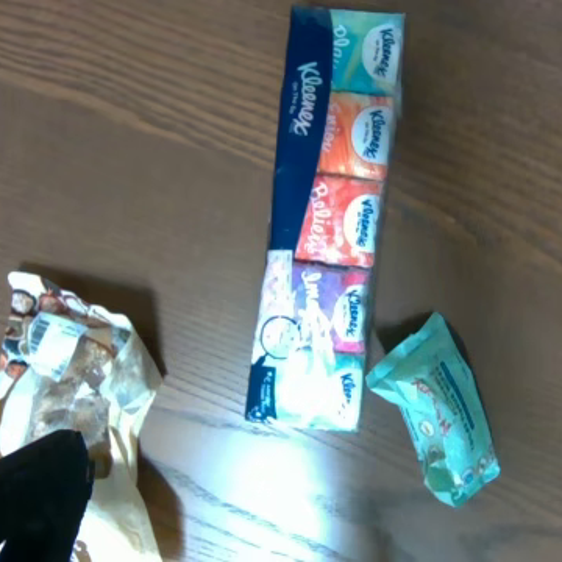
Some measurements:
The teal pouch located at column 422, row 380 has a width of 5.5 centimetres.
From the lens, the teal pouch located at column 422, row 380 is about 32.9 centimetres away.
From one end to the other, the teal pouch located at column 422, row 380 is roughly 11.4 centimetres.
